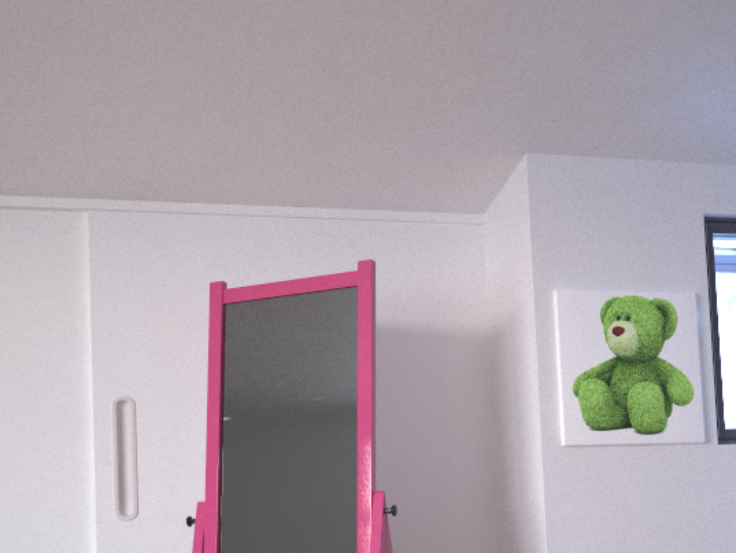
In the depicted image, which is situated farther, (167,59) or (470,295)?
(470,295)

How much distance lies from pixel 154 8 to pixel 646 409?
1.71 meters

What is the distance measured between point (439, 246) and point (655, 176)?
682mm

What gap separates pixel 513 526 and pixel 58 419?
4.39ft

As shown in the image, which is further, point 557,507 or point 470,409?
point 470,409

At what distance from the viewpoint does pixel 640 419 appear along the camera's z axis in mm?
3416

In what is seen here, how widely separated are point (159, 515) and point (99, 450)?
245mm

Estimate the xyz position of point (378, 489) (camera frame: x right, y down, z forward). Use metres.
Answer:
(0.03, 0.63, 3.57)

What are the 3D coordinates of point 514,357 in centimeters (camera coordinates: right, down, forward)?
(43, 24, 355)

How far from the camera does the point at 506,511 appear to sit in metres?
3.58

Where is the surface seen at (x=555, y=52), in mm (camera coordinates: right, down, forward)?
(466, -547, 3085)

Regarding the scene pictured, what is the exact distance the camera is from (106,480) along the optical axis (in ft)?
11.1

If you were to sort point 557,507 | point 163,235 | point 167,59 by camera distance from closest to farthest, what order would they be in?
1. point 167,59
2. point 557,507
3. point 163,235

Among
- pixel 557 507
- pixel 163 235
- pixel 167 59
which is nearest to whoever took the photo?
pixel 167 59

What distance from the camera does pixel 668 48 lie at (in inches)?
123

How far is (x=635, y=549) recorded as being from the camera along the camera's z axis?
3.35 metres

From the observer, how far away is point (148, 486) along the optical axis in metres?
3.40

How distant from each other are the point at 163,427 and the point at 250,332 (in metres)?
0.43

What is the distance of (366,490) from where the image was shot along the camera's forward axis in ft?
9.76

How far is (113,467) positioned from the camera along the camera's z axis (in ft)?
11.1

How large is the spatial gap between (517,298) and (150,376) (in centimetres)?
108

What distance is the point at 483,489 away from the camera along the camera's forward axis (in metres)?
3.65
